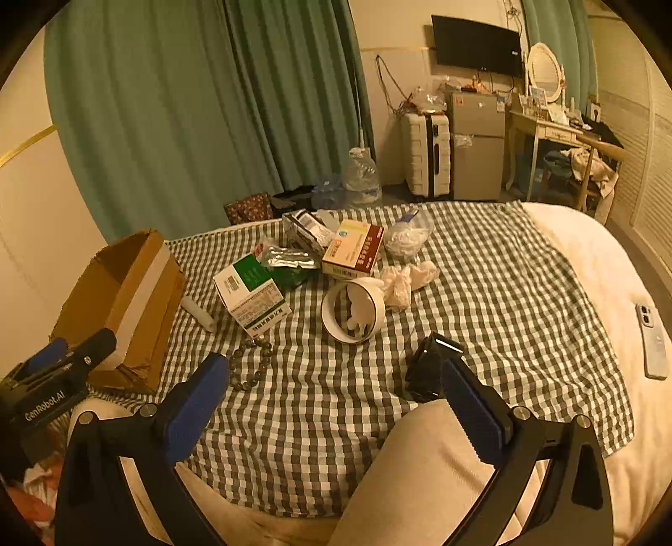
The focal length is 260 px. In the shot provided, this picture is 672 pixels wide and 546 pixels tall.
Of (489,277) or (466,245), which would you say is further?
(466,245)

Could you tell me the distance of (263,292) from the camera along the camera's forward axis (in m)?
0.32

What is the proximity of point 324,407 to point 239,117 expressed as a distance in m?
1.85

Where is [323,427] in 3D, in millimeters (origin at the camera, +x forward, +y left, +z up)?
(239, 13, -152)

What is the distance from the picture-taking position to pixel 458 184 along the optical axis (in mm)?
1439

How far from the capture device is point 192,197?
1055 millimetres

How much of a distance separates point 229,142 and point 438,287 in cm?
159.8

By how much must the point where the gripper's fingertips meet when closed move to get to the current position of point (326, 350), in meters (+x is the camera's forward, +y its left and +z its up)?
(0.185, 0.012, -0.048)

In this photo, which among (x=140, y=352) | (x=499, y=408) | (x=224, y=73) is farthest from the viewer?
(x=224, y=73)

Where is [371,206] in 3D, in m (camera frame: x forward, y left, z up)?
(1.511, -0.219, 0.458)

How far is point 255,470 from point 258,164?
1.95m

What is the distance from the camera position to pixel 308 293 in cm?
38.6

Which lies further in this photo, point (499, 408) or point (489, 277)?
point (489, 277)

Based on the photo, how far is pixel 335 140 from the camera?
5.607ft

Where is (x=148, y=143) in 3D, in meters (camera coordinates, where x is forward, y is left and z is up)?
(0.728, 0.757, 0.558)

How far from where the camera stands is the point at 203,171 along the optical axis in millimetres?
1143

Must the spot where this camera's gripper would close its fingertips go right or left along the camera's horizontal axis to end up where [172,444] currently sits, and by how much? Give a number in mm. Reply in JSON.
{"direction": "left", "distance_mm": 48}

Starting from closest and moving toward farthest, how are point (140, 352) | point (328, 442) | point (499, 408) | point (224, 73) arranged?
point (499, 408), point (328, 442), point (140, 352), point (224, 73)

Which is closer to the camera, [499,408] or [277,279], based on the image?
[499,408]

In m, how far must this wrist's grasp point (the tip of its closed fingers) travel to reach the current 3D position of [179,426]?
0.09

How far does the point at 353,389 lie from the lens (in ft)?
0.86

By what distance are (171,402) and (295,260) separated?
33.2cm

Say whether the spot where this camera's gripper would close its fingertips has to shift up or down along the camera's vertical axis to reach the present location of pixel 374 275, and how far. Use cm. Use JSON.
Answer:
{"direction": "up", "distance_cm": 4.5}

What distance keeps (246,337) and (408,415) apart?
0.799 ft

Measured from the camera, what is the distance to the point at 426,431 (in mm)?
168

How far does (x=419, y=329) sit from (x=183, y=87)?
4.828 feet

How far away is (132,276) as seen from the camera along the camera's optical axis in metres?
0.30
